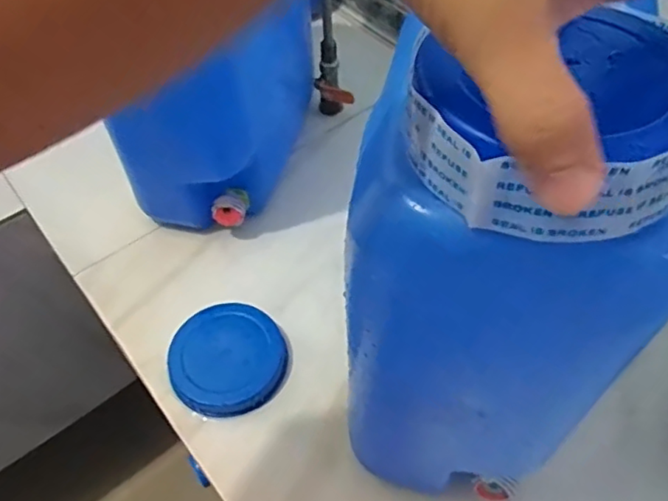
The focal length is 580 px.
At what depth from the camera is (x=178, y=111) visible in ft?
2.018

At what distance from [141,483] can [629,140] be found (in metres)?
1.458

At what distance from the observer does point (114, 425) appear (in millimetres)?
1375

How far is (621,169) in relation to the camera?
0.203 metres

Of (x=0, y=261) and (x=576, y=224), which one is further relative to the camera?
(x=0, y=261)

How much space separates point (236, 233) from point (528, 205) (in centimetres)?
55.4

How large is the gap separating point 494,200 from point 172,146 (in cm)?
48.4

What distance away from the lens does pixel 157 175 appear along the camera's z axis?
653 millimetres

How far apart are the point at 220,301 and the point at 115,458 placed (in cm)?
92.4

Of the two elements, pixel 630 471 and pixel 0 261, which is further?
pixel 0 261

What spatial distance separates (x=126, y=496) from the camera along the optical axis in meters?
1.404

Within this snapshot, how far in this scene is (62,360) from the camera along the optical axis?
3.201 ft

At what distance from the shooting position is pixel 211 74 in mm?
597

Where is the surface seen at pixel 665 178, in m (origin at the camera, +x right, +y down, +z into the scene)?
(0.122, -0.026, 0.214)

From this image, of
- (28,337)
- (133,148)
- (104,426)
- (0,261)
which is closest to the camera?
(133,148)

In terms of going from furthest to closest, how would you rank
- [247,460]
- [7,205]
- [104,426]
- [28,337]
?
[104,426]
[28,337]
[7,205]
[247,460]

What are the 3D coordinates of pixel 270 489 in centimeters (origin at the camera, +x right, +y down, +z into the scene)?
(-6.0, 22.5, 55.0)

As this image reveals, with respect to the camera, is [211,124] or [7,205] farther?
[7,205]

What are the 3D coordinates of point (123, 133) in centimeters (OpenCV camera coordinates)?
(-22.2, -12.3, 61.5)

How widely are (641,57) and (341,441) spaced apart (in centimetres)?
44.7

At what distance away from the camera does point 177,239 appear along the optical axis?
72.2 cm

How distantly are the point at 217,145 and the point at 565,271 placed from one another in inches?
18.72

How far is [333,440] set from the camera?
1.907 ft
